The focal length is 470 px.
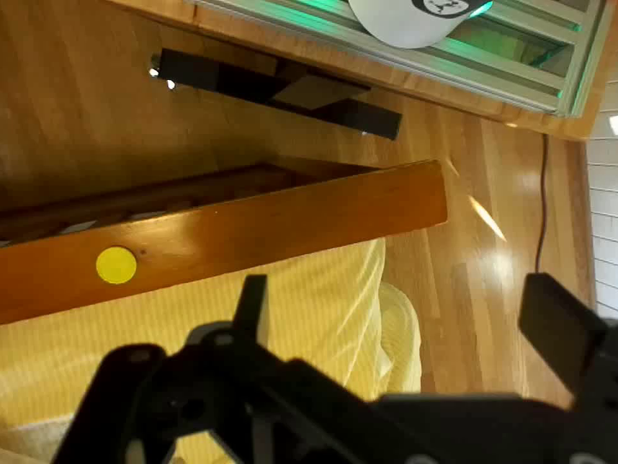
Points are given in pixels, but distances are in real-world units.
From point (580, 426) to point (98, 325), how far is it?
0.512 metres

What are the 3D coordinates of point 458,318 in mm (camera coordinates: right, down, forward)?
(396, 229, 1253)

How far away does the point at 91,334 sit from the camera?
1.662ft

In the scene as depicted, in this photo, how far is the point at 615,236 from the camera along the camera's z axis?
100.9 centimetres

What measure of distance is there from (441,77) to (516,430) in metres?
0.500

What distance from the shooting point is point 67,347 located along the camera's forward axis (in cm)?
50.3

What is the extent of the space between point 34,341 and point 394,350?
0.421 meters

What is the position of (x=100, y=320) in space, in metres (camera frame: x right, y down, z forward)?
(-0.224, 0.095, 0.506)

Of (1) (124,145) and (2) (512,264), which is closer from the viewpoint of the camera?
(1) (124,145)

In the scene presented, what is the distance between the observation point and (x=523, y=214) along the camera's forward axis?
48.43 inches

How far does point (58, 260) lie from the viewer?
15.51 inches

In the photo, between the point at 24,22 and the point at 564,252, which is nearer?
the point at 24,22

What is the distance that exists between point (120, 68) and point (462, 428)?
1031 millimetres

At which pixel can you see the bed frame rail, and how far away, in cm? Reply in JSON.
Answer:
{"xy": [293, 215], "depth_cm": 43.6}

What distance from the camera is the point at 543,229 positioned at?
1246mm

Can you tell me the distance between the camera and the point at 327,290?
55.4cm

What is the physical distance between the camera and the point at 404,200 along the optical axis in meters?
0.456

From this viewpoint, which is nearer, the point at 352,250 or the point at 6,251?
the point at 6,251
